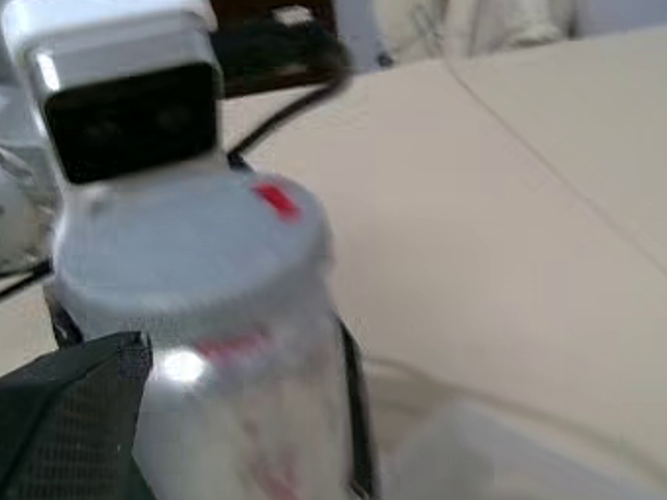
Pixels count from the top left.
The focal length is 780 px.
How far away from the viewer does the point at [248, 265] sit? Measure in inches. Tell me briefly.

The camera is separated from the point at [248, 265] by 5.3 inches.

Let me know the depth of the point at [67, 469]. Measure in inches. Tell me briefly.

Seen from the camera, the point at [67, 469] lies at a depth of 2.9 inches.

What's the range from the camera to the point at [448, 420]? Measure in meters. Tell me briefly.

In camera coordinates, the point at [448, 420] has a depth of 0.345 meters.

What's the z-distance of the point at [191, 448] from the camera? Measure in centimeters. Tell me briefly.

The point at [191, 448] has a depth from the camera of 13.6 centimeters.

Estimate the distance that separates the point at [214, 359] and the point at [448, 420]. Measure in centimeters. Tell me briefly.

Measured point to point, the point at [214, 359] and the point at [448, 420] are 23.4 centimeters apart.

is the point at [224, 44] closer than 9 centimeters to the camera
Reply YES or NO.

NO

